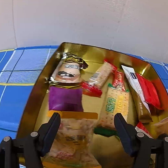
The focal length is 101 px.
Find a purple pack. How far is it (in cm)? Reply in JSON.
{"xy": [64, 98], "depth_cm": 16.4}
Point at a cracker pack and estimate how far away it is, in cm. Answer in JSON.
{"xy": [114, 106], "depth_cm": 17.6}
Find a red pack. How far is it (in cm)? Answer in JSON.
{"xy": [150, 94], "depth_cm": 20.7}
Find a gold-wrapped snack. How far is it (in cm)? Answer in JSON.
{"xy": [70, 71], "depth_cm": 20.8}
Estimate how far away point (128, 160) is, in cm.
12.8
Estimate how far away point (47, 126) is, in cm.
8.2
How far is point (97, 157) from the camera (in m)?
0.129
